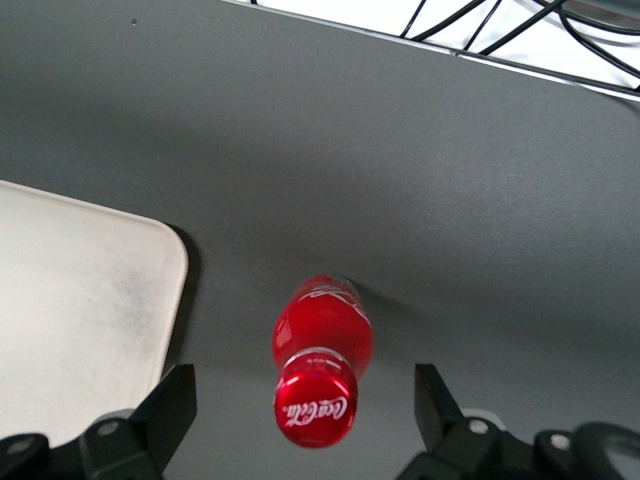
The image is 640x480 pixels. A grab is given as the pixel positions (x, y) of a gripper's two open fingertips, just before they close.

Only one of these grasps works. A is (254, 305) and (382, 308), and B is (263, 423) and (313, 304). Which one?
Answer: B

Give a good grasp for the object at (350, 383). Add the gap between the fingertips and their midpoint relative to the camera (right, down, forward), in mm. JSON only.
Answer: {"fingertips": [[252, 373], [379, 377]], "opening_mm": 52, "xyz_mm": [-3, 55, 156]}

